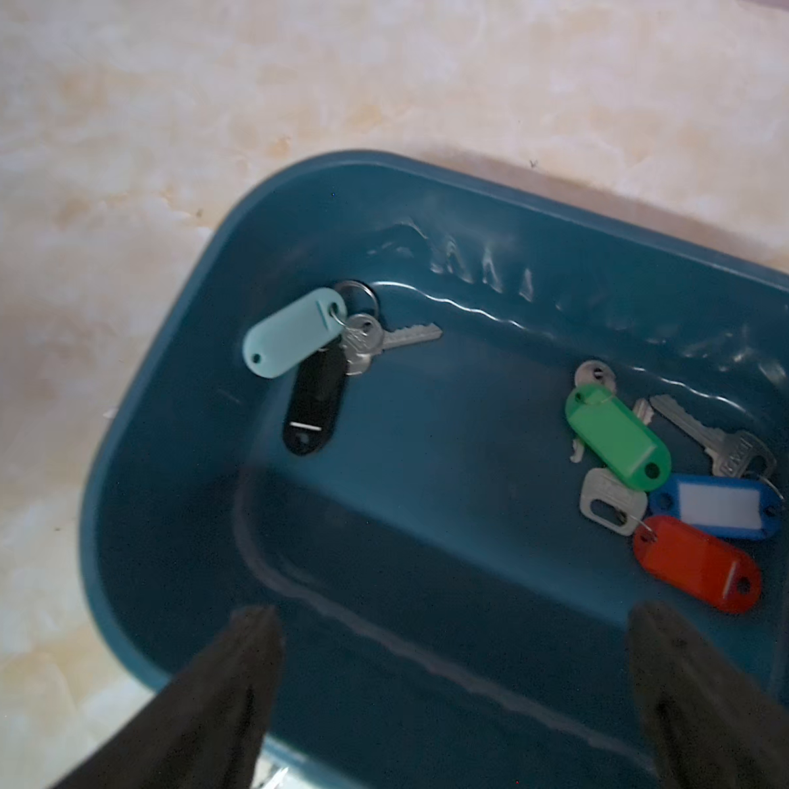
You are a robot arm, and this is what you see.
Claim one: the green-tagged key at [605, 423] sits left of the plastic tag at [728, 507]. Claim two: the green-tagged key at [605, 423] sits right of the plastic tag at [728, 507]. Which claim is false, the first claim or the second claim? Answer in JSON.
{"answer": "the second claim"}

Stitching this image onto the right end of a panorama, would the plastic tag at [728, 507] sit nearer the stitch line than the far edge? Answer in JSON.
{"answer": "no"}

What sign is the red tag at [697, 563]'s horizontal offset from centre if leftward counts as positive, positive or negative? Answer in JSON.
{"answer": "negative"}

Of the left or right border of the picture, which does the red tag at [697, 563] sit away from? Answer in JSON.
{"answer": "left"}

